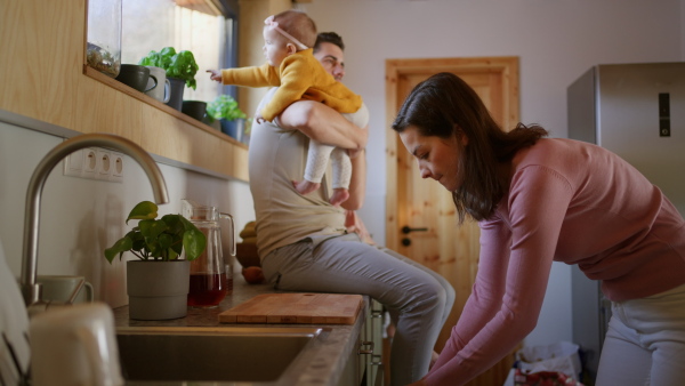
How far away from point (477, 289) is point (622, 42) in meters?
2.94

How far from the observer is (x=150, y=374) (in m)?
1.12

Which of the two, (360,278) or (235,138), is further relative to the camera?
(235,138)

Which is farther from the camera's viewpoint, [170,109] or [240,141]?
[240,141]

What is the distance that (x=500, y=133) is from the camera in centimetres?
136

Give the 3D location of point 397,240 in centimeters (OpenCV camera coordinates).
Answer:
(34, 29, 395)

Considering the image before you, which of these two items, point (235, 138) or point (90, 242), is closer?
point (90, 242)

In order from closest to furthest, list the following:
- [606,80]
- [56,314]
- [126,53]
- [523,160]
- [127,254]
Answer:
[56,314] → [523,160] → [127,254] → [126,53] → [606,80]

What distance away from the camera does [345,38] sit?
13.2 feet

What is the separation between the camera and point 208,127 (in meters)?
2.04

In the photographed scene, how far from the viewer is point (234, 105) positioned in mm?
2566

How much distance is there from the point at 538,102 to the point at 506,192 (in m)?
2.73

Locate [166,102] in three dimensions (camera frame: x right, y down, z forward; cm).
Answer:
(-49, -25, 180)

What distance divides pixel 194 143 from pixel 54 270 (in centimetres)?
76

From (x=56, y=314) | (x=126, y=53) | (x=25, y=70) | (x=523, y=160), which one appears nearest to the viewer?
(x=56, y=314)

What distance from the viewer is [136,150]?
33.6 inches

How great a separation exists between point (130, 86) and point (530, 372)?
257 centimetres

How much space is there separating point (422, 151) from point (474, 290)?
39 centimetres

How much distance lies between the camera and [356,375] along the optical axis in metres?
1.35

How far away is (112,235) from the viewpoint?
4.74ft

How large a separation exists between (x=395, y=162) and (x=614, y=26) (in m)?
1.55

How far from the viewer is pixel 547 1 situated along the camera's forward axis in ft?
12.8

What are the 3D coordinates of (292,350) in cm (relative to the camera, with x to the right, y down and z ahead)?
(-9, 27, 111)
